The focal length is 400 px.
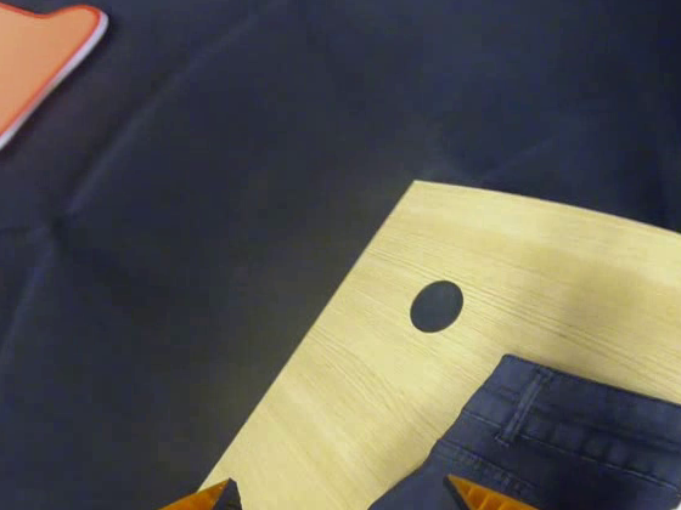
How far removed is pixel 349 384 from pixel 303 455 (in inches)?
3.76

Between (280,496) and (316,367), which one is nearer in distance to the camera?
(280,496)

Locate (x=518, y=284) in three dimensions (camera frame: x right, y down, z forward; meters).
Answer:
(0.149, 0.023, 0.302)

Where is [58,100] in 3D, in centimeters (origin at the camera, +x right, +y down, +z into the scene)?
(-19.6, -14.1, 20.6)

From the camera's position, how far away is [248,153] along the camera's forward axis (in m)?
0.317

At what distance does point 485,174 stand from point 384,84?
192 mm

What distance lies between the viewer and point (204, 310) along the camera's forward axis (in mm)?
330

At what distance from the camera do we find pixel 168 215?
0.287 m

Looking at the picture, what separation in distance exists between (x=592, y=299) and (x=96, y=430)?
448 millimetres

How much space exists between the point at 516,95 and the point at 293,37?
0.885 feet

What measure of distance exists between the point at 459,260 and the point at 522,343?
0.402 ft

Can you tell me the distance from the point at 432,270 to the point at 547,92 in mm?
305

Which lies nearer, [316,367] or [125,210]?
[125,210]

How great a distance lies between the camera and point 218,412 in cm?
37.0

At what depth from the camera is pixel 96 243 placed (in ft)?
0.836

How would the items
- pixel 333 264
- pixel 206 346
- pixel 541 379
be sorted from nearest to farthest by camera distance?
1. pixel 541 379
2. pixel 206 346
3. pixel 333 264

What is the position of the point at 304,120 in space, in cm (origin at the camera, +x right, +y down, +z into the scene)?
(-3.1, -14.3, 34.1)

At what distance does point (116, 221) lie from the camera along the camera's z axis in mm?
261

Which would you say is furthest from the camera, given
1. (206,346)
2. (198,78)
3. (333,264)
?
(333,264)

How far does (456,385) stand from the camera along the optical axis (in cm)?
28.1

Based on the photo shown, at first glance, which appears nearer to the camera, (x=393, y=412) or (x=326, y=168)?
(x=393, y=412)

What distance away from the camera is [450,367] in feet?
0.973

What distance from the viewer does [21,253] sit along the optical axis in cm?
21.5
